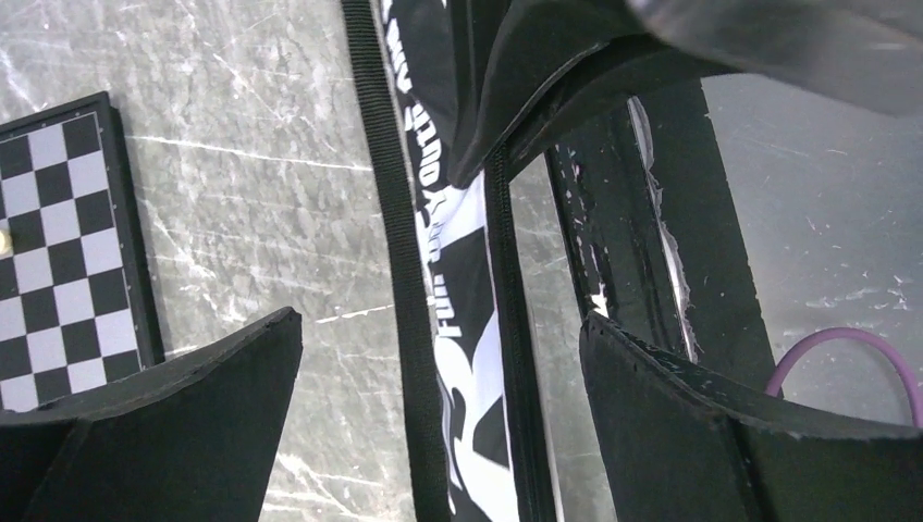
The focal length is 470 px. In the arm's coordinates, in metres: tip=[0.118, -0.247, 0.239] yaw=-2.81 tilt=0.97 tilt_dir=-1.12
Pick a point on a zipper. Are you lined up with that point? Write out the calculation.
Zipper: pixel (520, 377)
Where the gripper would land if it went straight down: (458, 315)
Error right in the picture ≈ 0.025 m
Error up in the picture ≈ -0.019 m
Picture right, in the arm's axes = (cos(yaw), sin(yaw)) = (cos(-2.81), sin(-2.81)) = (-0.946, -0.326)
Picture up, in the arm's axes = (-sin(yaw), cos(yaw)) = (0.326, -0.946)
Move = error right · picture right + error up · picture up = 0.025 · (-0.946, -0.326) + (-0.019) · (0.326, -0.946) = (-0.030, 0.010) m
Target = tip + move = (0.118, -0.247) + (-0.030, 0.010) = (0.088, -0.237) m
Length of the move = √((-0.030)² + 0.010²) = 0.032 m
Lined up (within 0.02 m)? 0.032 ≥ 0.02, so no
